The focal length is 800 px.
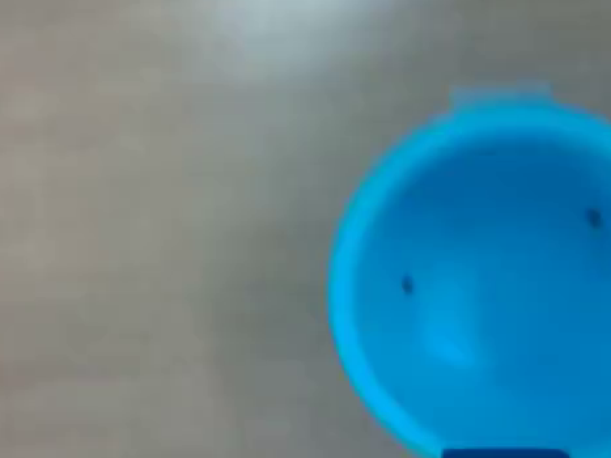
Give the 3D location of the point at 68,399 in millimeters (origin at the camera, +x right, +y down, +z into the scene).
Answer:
(-92, 67, 318)

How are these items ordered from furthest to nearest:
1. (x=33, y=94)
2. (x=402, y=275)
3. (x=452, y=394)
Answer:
(x=33, y=94) → (x=402, y=275) → (x=452, y=394)

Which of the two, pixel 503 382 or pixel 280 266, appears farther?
pixel 280 266

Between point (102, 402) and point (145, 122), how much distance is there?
4.34 inches

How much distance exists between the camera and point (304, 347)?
298 millimetres

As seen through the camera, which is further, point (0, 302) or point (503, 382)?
point (0, 302)

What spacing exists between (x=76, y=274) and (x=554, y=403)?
0.18m

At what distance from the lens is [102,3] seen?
290 millimetres

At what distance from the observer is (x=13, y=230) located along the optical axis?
310 millimetres

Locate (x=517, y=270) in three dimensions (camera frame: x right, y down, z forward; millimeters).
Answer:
(74, 14, 275)

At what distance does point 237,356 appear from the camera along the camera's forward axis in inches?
11.94

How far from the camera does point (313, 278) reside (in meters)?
0.29

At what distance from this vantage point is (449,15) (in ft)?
0.88

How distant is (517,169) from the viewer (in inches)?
10.44

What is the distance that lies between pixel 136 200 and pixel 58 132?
3.7cm

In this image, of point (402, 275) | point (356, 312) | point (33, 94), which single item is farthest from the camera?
point (33, 94)

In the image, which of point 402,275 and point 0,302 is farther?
point 0,302

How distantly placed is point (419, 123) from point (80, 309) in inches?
5.76

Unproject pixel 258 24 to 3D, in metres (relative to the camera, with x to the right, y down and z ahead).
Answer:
(-0.016, -0.071, 0.281)

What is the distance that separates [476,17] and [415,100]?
0.03m

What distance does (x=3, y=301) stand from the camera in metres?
0.32

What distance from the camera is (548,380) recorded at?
0.26 m

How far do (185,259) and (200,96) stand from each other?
0.198 ft
